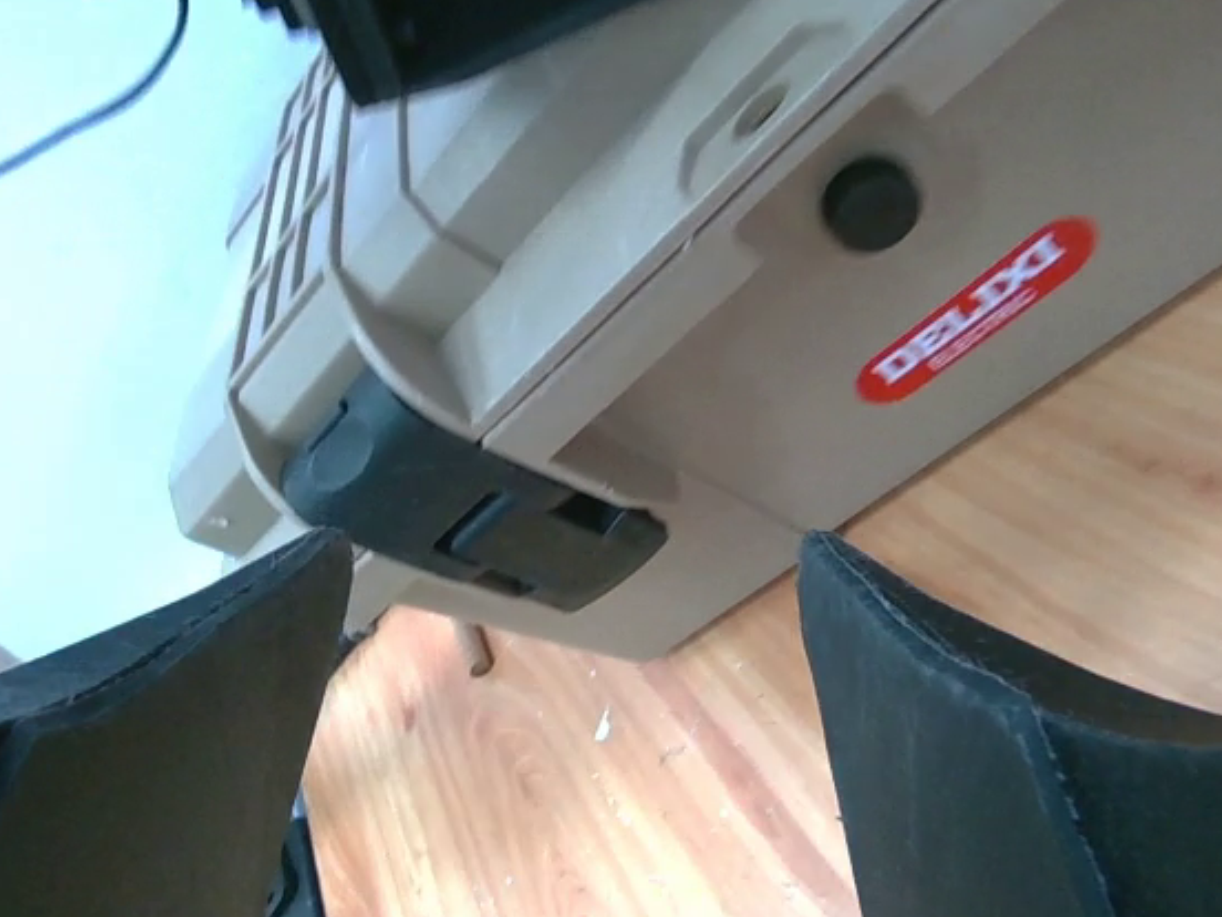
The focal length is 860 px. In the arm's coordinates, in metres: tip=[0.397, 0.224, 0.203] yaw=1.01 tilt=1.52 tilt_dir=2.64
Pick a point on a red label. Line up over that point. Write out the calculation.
Red label: at (1052, 255)
Spot straight below the gripper: (1020, 766)
Gap right in the image ≈ 0.072 m
Gap up in the image ≈ 0.109 m
Image right, in the arm's axes = (cos(yaw), sin(yaw)) = (cos(1.01), sin(1.01)) = (0.532, 0.847)
Image up, in the arm's axes = (-sin(yaw), cos(yaw)) = (-0.847, 0.532)
Move = gap right × image right + gap up × image up = 0.072 × (0.532, 0.847) + 0.109 × (-0.847, 0.532) = (-0.054, 0.119) m
Target = tip + move = (0.397, 0.224) + (-0.054, 0.119) = (0.343, 0.343) m
Length of the move = √((-0.054)² + 0.119²) = 0.131 m
Lined up before the move (within 0.02 m)? 0.131 ≥ 0.02, so no
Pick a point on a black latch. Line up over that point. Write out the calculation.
Black latch: at (415, 490)
Spot straight below the gripper: (1020, 766)
Gap right in the image ≈ -0.069 m
Gap up in the image ≈ 0.049 m
Image right, in the arm's axes = (cos(yaw), sin(yaw)) = (cos(1.01), sin(1.01)) = (0.532, 0.847)
Image up, in the arm's axes = (-sin(yaw), cos(yaw)) = (-0.847, 0.532)
Move = gap right × image right + gap up × image up = -0.069 × (0.532, 0.847) + 0.049 × (-0.847, 0.532) = (-0.078, -0.032) m
Target = tip + move = (0.397, 0.224) + (-0.078, -0.032) = (0.319, 0.192) m
Length of the move = √((-0.078)² + (-0.032)²) = 0.084 m
Lined up before the move (within 0.02 m)? 0.084 ≥ 0.02, so no
